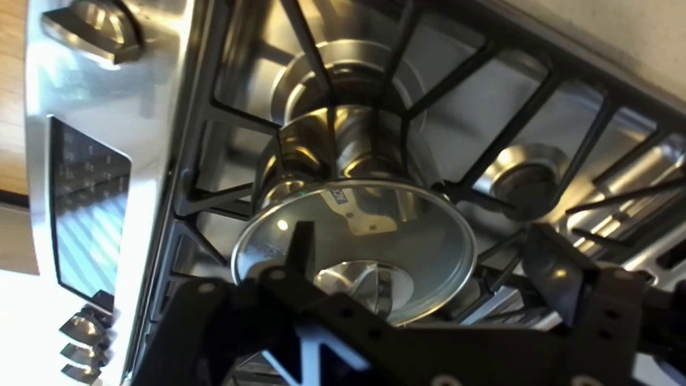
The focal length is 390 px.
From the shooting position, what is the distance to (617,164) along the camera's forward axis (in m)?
0.431

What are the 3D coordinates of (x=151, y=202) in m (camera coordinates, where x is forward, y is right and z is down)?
(0.395, -0.195, 0.008)

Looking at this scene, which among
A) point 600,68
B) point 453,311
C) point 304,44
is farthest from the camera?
point 453,311

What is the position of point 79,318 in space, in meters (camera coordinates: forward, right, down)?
(0.559, -0.379, 0.176)

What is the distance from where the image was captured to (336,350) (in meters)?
0.088

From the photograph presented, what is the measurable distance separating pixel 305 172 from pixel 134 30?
16.6 cm

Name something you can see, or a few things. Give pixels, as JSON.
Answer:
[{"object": "lid", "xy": [364, 235]}]

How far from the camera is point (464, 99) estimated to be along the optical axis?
361 mm

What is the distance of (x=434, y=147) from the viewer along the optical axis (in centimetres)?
40.0

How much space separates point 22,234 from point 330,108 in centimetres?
215.4

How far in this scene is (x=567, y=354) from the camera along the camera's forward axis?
77 millimetres

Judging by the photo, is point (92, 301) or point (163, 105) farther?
point (92, 301)

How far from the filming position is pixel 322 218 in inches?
10.81

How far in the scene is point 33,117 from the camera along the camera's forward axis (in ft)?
1.205

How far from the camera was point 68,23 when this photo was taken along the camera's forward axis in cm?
27.0

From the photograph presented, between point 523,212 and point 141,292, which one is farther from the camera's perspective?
point 141,292

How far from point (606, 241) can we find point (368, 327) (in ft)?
1.616

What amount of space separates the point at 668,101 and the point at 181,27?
0.416 m
